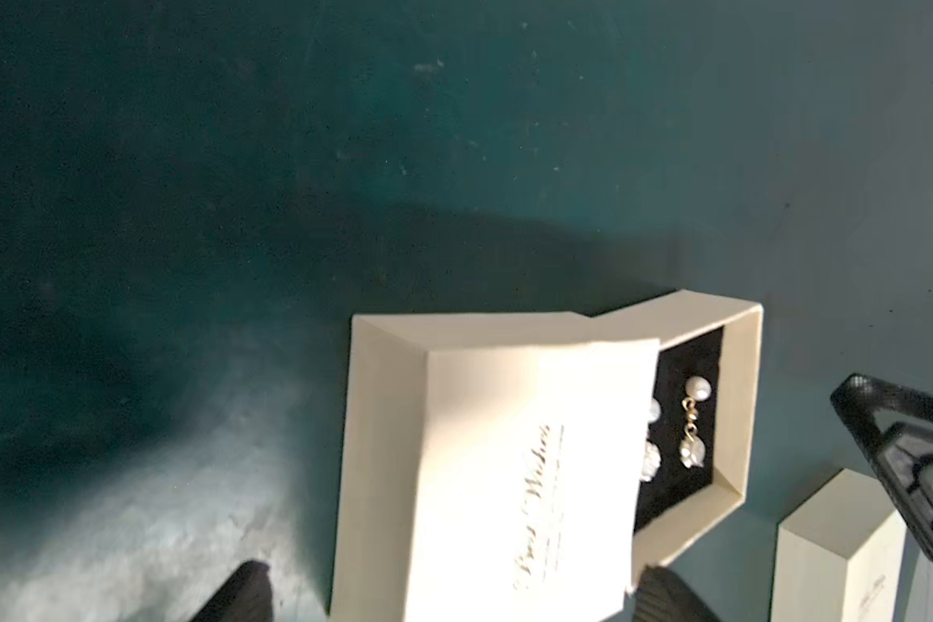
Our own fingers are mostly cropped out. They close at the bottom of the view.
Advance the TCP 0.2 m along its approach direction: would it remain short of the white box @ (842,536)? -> no
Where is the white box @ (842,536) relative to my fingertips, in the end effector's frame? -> right: 8.3 in, down: 6.1 in, forward: 5.6 in
